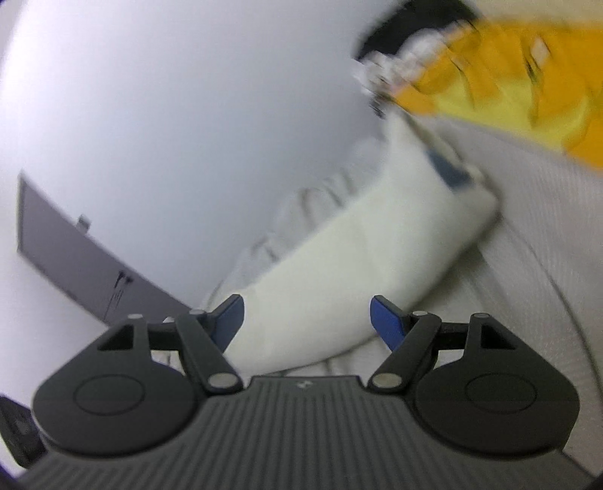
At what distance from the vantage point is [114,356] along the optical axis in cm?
5.7

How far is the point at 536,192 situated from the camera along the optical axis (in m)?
0.17

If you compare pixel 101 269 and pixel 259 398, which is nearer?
pixel 259 398

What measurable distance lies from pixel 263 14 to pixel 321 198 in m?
0.81

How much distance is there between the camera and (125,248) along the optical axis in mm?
1427

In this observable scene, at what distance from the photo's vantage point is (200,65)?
0.91 meters

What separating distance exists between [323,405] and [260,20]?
45.90 inches

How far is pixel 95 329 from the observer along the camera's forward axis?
181.1 centimetres

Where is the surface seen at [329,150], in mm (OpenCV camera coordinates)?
(91, -363, 1120)

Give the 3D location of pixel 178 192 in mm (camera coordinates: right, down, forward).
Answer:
(-610, -224, 1225)

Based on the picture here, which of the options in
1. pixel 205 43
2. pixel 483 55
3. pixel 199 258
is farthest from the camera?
pixel 199 258

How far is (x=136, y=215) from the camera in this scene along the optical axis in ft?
4.25

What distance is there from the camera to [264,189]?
1217mm

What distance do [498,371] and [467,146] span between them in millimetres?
282

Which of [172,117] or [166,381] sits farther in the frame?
[172,117]

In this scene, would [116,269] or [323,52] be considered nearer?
[323,52]

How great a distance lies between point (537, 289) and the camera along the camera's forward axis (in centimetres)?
16.1

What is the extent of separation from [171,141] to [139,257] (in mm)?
775

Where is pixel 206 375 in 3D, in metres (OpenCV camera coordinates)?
(-0.024, 0.032, 0.058)

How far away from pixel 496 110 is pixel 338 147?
90.9cm

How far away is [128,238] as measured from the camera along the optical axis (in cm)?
138.7

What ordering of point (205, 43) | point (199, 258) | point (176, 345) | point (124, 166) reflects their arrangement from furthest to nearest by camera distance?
point (199, 258), point (124, 166), point (205, 43), point (176, 345)

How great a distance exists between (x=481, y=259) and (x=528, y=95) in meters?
0.19
